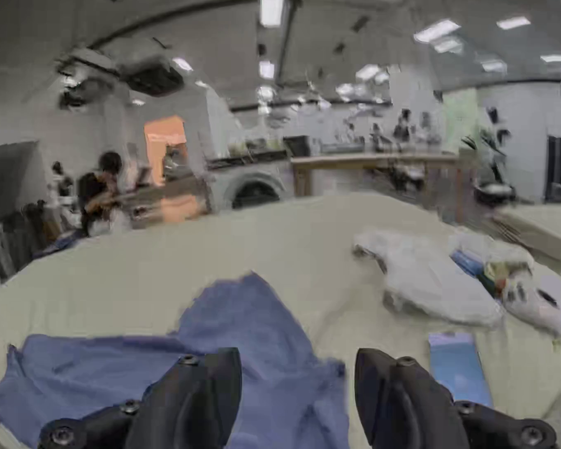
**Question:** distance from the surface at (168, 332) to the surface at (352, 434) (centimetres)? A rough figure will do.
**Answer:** about 35cm

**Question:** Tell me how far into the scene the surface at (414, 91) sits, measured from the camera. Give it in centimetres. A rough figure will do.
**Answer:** about 541cm

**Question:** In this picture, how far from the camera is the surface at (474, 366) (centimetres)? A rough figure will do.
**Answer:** about 19cm

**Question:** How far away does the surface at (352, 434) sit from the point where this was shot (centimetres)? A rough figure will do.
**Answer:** about 17cm

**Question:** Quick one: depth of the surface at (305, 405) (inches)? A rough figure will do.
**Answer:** about 9in

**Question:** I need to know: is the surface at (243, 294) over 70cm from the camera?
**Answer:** no

